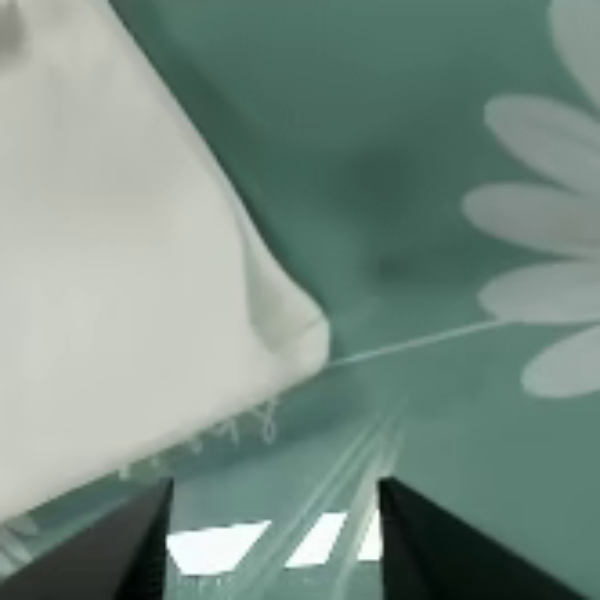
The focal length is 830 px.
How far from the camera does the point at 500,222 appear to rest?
0.188 metres

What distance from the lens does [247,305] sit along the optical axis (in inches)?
9.07

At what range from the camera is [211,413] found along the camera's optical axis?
25.3 cm

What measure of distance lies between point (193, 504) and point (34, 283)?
90 millimetres

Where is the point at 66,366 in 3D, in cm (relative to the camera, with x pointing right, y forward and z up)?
(-7.7, 26.9, -2.2)

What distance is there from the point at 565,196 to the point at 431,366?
5.6 centimetres

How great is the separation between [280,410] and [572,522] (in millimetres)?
85

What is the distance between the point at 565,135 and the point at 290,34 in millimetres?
65

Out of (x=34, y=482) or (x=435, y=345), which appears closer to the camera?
(x=435, y=345)

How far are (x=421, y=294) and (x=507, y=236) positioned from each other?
0.088 feet

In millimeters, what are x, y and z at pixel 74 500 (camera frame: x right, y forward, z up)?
(-85, 305, -75)

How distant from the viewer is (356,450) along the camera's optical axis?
23.6cm

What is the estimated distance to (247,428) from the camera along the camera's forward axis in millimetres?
251

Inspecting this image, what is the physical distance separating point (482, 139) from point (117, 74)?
97 mm

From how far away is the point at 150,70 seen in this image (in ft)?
0.696

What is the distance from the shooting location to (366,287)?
0.212 metres

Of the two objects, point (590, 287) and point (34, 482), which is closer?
point (590, 287)

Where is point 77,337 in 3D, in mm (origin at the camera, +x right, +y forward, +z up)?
(-71, 263, -12)

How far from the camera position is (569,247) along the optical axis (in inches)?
7.24

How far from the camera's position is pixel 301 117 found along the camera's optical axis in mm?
199
